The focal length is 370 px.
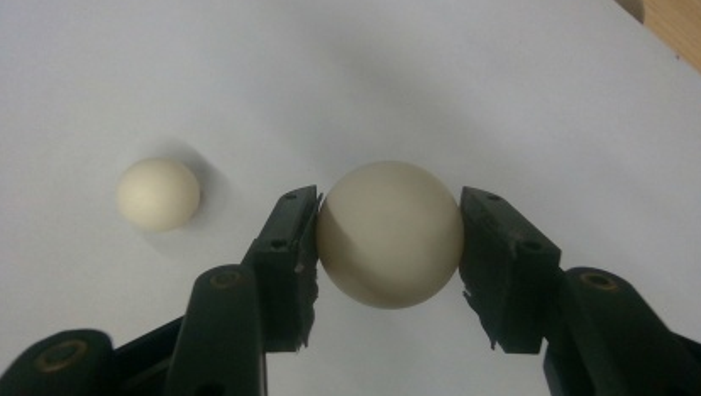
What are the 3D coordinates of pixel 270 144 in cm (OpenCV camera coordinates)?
(-4.9, -3.2, 22.3)

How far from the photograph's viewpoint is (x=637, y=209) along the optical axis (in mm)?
239

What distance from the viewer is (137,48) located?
0.220 meters

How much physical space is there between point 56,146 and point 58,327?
10.4 centimetres

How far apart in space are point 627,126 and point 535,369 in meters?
0.170

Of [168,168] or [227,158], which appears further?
[227,158]

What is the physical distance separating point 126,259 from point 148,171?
66 mm

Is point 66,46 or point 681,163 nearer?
point 66,46

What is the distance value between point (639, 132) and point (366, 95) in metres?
0.183

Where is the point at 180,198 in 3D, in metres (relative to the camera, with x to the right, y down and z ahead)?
(-0.086, 0.000, 0.186)

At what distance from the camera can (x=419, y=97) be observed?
9.12 inches

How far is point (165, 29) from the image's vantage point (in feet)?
0.727

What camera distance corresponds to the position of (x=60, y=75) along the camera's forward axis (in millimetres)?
216

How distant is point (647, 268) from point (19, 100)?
0.401 meters

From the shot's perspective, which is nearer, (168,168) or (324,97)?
(168,168)

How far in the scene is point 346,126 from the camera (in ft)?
0.745

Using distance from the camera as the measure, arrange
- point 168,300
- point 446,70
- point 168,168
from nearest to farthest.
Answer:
point 168,168
point 168,300
point 446,70

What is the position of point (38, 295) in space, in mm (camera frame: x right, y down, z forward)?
(-177, 55, 208)

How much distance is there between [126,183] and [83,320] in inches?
3.62

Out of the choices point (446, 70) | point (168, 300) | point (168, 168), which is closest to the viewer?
point (168, 168)

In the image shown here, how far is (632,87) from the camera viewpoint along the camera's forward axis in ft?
0.797

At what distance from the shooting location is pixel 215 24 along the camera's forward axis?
0.736 feet

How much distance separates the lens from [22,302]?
0.207 metres
